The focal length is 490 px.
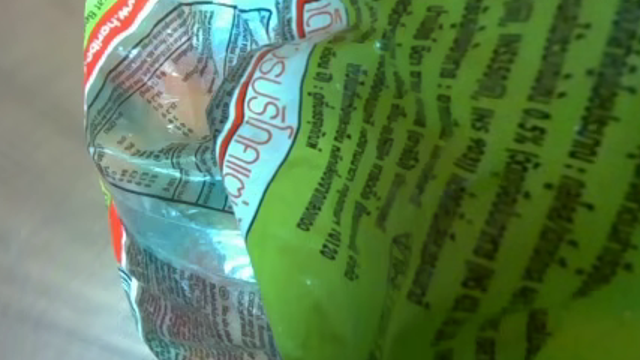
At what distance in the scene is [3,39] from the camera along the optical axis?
0.289 metres

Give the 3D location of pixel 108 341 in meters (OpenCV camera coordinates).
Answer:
(-0.131, 0.101, 0.313)

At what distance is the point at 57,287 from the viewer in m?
0.312

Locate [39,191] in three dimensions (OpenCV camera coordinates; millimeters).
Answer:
(-168, 7, 303)

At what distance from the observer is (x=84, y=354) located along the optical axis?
31.7 centimetres

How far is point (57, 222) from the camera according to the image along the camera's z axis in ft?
0.999

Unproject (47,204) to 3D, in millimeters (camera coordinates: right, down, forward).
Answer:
(-164, 15, 304)

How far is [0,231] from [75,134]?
82 mm

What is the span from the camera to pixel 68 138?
0.965 feet

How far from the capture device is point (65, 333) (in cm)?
31.7

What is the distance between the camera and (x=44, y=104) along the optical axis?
0.960 ft

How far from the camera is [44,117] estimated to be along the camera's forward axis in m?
0.294

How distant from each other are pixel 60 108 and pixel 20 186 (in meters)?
0.056

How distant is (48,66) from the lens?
288 millimetres
